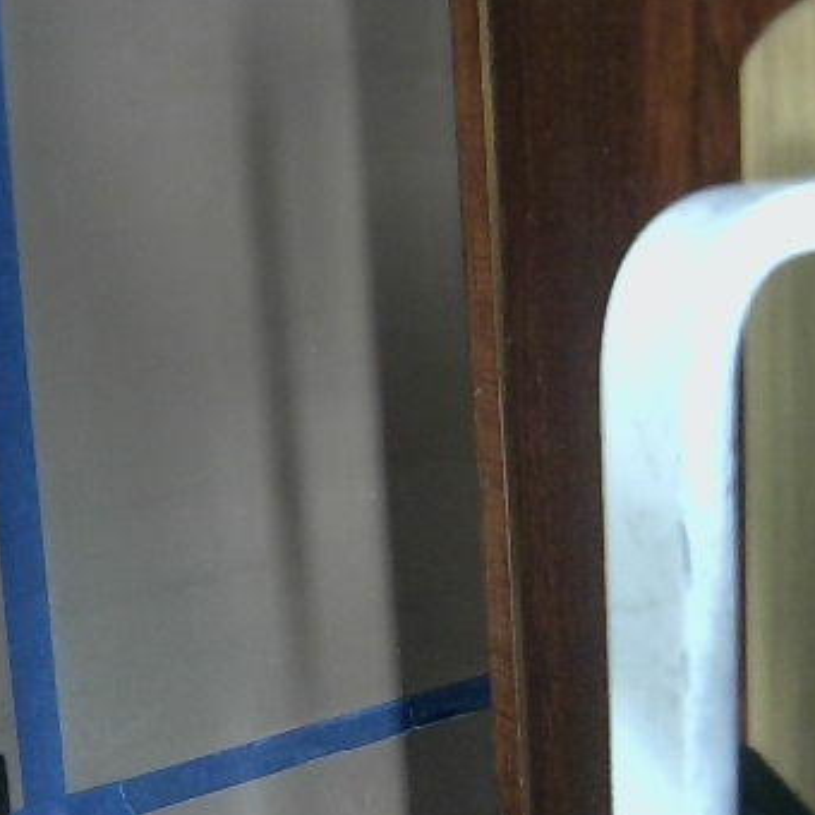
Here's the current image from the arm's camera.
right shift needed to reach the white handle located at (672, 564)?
Yes.
